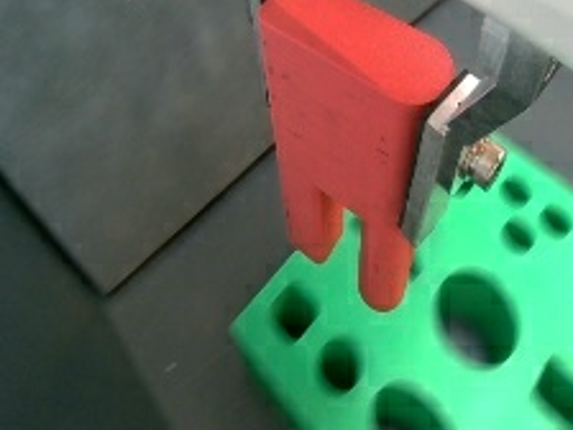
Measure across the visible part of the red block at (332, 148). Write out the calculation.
Actual size ≈ 9.8 cm
Edge pixels: (300, 248), (378, 10)
Size in the image = √((378 - 300)² + (248 - 10)²) = 250 px
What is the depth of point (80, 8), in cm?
28.1
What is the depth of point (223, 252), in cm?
33.6
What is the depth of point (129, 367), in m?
0.28
